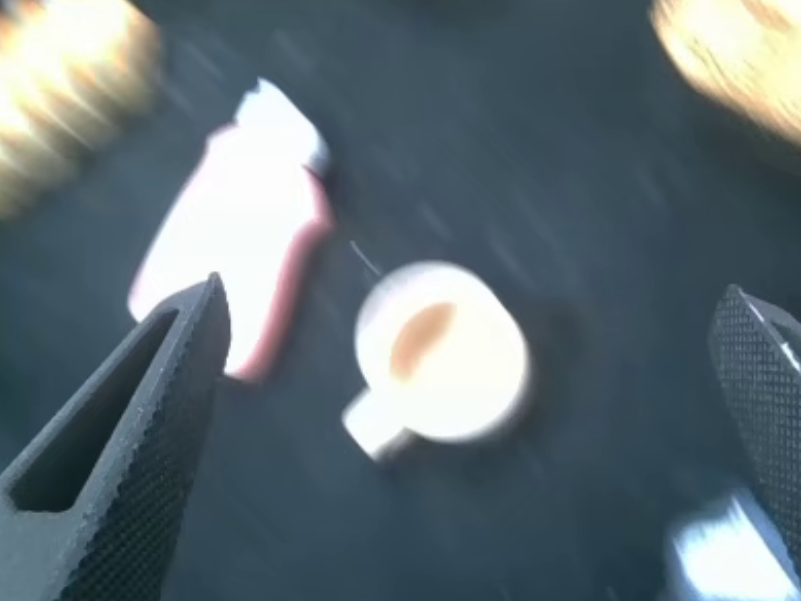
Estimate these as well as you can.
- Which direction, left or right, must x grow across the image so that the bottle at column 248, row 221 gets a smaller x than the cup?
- right
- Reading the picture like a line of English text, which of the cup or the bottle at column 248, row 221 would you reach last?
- the cup
